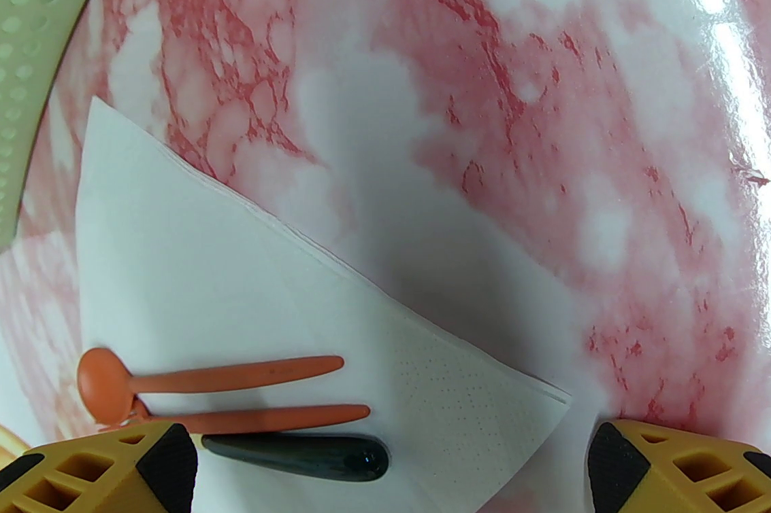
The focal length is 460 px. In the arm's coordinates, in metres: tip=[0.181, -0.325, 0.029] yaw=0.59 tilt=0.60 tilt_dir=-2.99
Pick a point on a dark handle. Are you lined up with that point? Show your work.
Dark handle: pixel (335, 457)
Where the gripper would land, going straight down: (412, 393)
Error right in the image ≈ -0.019 m
Error up in the image ≈ -0.025 m
Image right, in the arm's axes = (cos(yaw), sin(yaw)) = (cos(0.59), sin(0.59)) = (0.831, 0.556)
Image up, in the arm's axes = (-sin(yaw), cos(yaw)) = (-0.556, 0.831)
Move = error right × image right + error up × image up = -0.019 × (0.831, 0.556) + (-0.025) × (-0.556, 0.831) = (-0.002, -0.031) m
Target = tip + move = (0.181, -0.325) + (-0.002, -0.031) = (0.179, -0.356) m
Distance to move = √((-0.002)² + (-0.031)²) = 0.031 m
Lined up (within 0.02 m)? 0.031 ≥ 0.02, so no
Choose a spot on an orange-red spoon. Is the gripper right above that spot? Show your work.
Orange-red spoon: pixel (109, 390)
Where the gripper would land, going straight down: (412, 393)
Error right in the image ≈ -0.150 m
Error up in the image ≈ -0.052 m
Image right, in the arm's axes = (cos(yaw), sin(yaw)) = (cos(0.59), sin(0.59)) = (0.831, 0.556)
Image up, in the arm's axes = (-sin(yaw), cos(yaw)) = (-0.556, 0.831)
Move = error right × image right + error up × image up = -0.150 × (0.831, 0.556) + (-0.052) × (-0.556, 0.831) = (-0.096, -0.127) m
Target = tip + move = (0.181, -0.325) + (-0.096, -0.127) = (0.085, -0.452) m
Distance to move = √((-0.096)² + (-0.127)²) = 0.159 m
Lined up (within 0.02 m)? 0.159 ≥ 0.02, so no
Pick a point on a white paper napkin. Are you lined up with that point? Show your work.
White paper napkin: pixel (193, 278)
Where the gripper would land, going straight down: (412, 393)
Error right in the image ≈ -0.079 m
Error up in the image ≈ 0.017 m
Image right, in the arm's axes = (cos(yaw), sin(yaw)) = (cos(0.59), sin(0.59)) = (0.831, 0.556)
Image up, in the arm's axes = (-sin(yaw), cos(yaw)) = (-0.556, 0.831)
Move = error right × image right + error up × image up = -0.079 × (0.831, 0.556) + 0.017 × (-0.556, 0.831) = (-0.075, -0.030) m
Target = tip + move = (0.181, -0.325) + (-0.075, -0.030) = (0.106, -0.355) m
Distance to move = √((-0.075)² + (-0.030)²) = 0.081 m
Lined up (within 0.02 m)? 0.081 ≥ 0.02, so no
